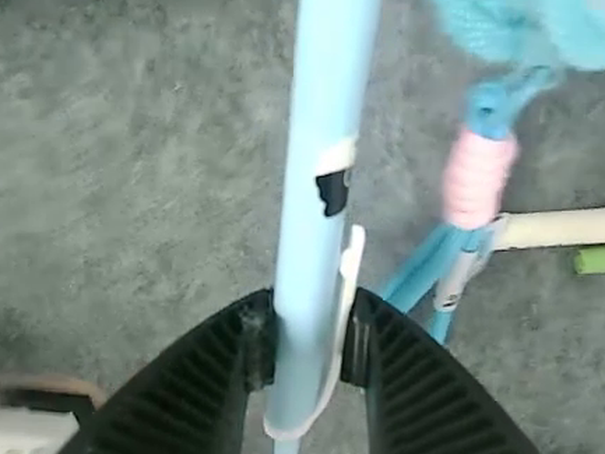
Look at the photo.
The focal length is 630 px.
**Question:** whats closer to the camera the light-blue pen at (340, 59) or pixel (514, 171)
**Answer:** the light-blue pen at (340, 59)

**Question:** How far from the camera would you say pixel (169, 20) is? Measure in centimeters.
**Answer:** 19.2 cm

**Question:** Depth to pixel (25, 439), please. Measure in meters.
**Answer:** 0.223 m

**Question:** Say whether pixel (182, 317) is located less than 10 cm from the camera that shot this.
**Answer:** nope

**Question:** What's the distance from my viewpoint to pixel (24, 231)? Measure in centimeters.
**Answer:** 21.2 cm

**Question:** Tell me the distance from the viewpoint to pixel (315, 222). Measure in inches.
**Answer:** 4.3 in

